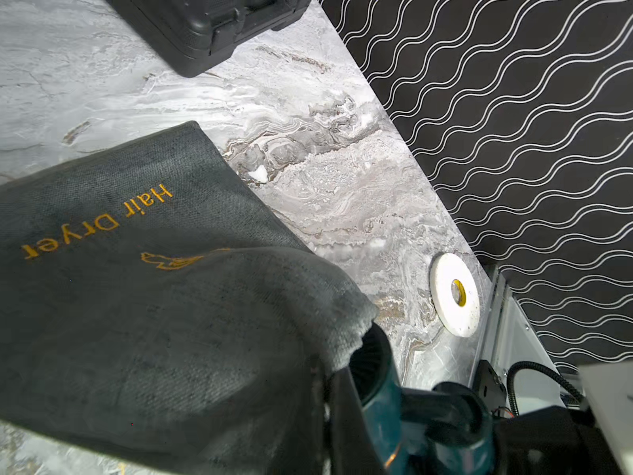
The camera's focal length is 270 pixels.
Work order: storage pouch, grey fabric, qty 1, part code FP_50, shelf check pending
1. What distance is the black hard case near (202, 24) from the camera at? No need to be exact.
approximately 22 cm
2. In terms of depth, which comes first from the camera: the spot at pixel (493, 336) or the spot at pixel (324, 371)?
the spot at pixel (324, 371)
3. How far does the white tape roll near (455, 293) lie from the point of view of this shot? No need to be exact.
approximately 43 cm
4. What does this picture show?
A dark grey fabric bag with yellow lettering is held over a marble-patterned surface, with a black case and a white roll nearby.
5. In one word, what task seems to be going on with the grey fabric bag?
Bagging
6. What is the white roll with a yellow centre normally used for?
Sticking things together
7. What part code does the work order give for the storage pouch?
FP_50
